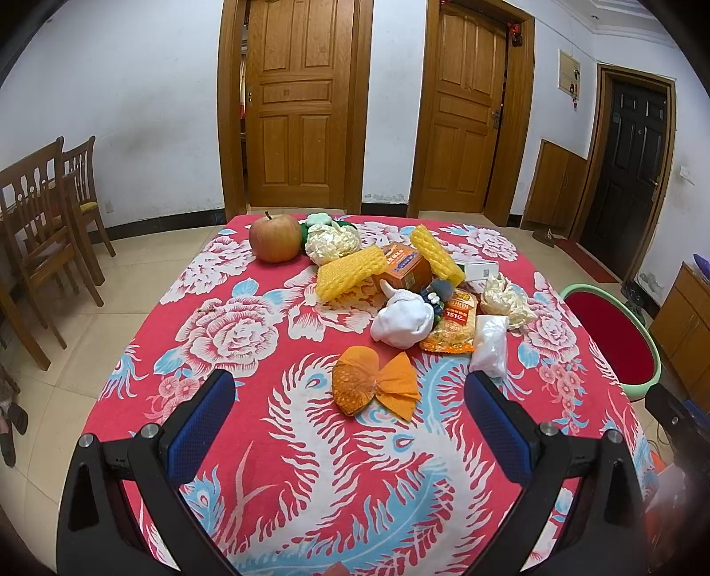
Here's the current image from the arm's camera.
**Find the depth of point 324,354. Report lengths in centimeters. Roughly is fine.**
23 centimeters

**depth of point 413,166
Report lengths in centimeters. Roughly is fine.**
176 centimeters

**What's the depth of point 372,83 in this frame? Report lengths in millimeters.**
1366 millimeters

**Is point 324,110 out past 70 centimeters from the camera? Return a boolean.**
true

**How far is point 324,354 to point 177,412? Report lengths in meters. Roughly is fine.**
0.17 meters

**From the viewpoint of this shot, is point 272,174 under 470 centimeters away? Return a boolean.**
true

